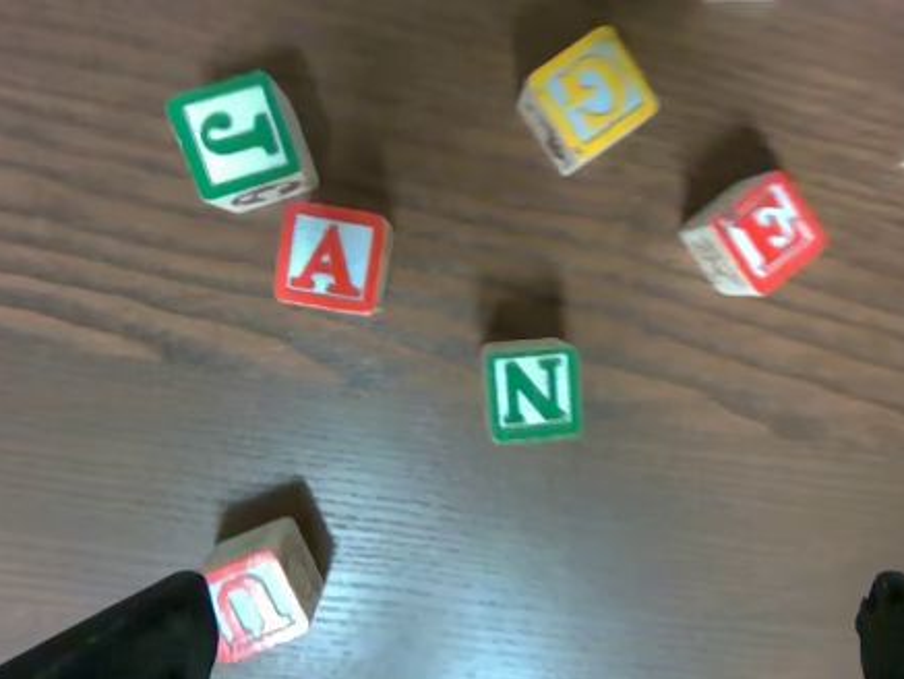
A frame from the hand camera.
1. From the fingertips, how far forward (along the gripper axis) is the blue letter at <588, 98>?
It's 147 mm.
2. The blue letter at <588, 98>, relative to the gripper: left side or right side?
Right, no doubt.
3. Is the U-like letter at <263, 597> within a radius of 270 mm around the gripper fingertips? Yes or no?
yes
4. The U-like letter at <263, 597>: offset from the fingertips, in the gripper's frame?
Shift 83 mm to the left, 83 mm down and 86 mm forward.
